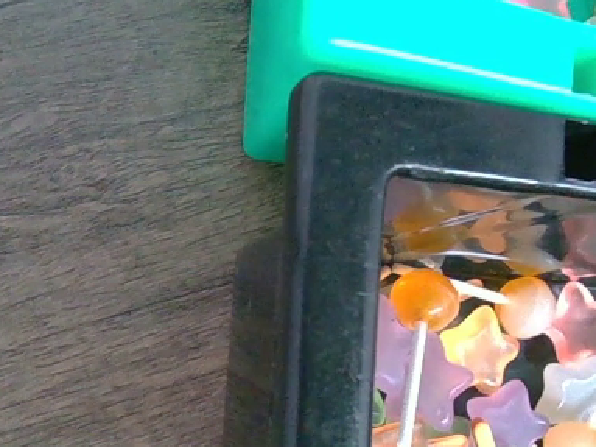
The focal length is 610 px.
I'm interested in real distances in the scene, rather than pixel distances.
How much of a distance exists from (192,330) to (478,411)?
6.7 centimetres

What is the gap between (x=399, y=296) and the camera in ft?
0.420

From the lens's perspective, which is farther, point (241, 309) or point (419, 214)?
point (241, 309)

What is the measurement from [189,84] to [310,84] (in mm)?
81

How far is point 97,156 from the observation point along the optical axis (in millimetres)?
132

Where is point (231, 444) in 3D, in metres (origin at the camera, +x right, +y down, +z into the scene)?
(-0.015, 0.049, 0.131)

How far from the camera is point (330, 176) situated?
0.211 feet

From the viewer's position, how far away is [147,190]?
13.4cm

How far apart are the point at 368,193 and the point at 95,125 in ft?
0.284

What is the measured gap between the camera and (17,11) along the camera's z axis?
13.1 cm

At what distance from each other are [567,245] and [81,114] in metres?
0.101

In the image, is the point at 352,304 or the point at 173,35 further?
the point at 173,35

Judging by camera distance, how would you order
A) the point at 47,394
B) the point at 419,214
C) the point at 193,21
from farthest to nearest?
the point at 193,21, the point at 47,394, the point at 419,214

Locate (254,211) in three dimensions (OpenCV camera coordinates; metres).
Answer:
(-0.010, -0.003, 0.141)

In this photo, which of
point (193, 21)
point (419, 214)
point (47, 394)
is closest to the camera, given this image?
point (419, 214)

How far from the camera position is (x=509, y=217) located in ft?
0.288

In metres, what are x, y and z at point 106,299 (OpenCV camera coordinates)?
(-0.041, 0.016, 0.128)

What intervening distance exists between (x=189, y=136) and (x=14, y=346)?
58 mm

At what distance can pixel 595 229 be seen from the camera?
3.70 inches

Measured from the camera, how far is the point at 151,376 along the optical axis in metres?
0.129

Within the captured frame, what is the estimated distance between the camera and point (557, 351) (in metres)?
0.145

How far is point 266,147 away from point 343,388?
0.231ft

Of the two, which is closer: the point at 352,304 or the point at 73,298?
the point at 352,304
